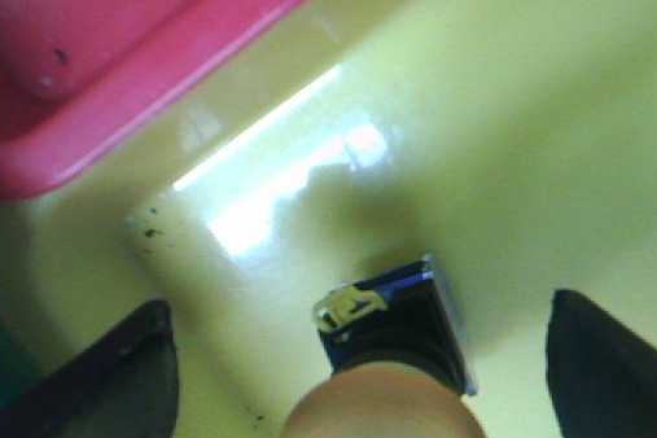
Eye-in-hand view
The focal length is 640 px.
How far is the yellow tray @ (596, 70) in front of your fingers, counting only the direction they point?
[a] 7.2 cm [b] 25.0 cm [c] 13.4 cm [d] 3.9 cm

[a]

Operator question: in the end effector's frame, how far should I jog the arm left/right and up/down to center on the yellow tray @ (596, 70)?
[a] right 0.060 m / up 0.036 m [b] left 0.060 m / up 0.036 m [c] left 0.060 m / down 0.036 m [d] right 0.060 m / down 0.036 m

[a]

